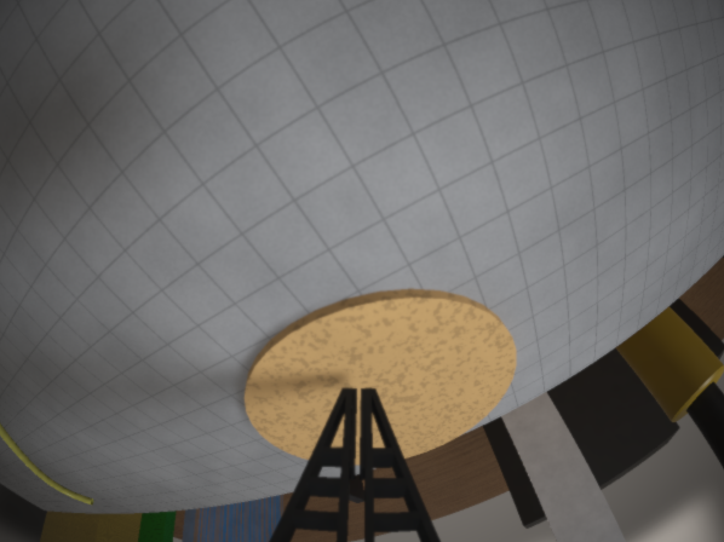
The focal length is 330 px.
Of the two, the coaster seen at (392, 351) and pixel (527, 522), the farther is pixel (527, 522).
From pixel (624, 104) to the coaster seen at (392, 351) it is 0.101 metres.
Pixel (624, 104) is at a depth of 0.066 metres.
